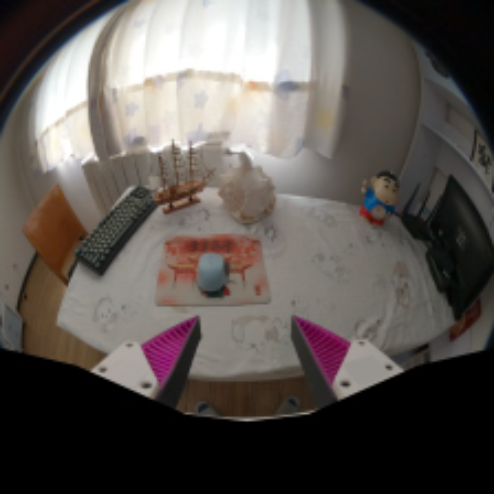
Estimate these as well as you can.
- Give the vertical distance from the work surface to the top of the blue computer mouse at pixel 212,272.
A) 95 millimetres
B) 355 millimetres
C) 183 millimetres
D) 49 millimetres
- D
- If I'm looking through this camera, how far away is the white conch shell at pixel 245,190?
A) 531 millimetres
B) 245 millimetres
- A
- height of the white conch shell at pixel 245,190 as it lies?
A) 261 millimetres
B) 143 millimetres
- B
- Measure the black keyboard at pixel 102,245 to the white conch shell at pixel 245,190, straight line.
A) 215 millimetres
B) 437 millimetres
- B
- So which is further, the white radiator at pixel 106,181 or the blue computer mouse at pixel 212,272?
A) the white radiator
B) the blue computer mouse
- A
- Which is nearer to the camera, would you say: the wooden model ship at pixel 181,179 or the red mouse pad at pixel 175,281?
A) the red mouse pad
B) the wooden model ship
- A
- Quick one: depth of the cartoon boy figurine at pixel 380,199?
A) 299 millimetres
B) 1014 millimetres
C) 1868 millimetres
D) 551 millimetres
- D
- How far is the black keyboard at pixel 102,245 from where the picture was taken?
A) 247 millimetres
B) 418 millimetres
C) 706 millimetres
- B
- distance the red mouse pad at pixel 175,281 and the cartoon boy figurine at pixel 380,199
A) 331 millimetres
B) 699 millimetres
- B
